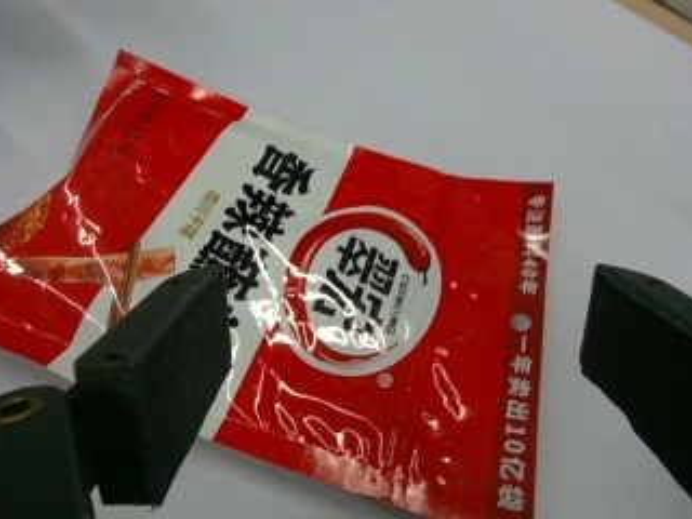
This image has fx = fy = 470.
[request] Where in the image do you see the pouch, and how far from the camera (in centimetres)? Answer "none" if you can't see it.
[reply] <342, 258>, 19.9 cm
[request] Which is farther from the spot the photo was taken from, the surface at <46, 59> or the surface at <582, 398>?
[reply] The surface at <46, 59>
